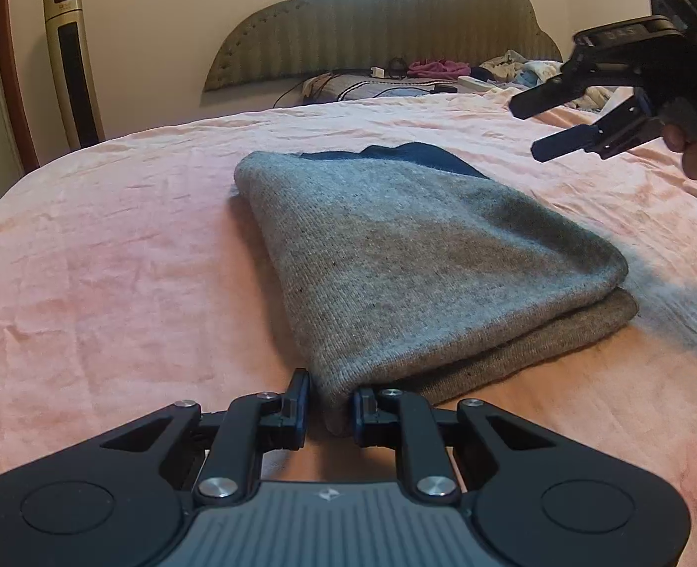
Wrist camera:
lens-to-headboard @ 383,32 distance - 1.29 m
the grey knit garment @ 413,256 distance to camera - 0.17 m
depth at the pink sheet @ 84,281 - 0.22 m
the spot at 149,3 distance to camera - 0.89 m
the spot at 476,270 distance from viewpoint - 0.17 m
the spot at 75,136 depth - 0.87 m
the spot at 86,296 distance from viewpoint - 0.21 m
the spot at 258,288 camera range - 0.22 m
